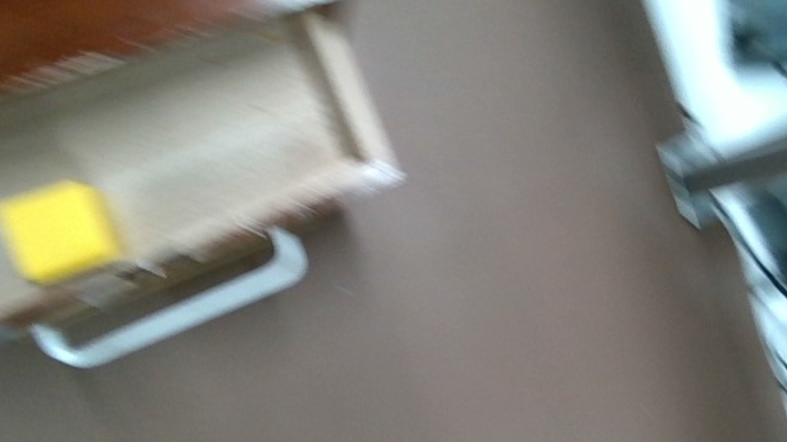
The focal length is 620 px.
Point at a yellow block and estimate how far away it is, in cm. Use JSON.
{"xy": [56, 231], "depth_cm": 37.0}
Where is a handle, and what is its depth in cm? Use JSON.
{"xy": [176, 316], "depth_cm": 54.5}
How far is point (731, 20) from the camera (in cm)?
55.6
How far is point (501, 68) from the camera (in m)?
0.62
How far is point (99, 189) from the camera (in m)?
0.42
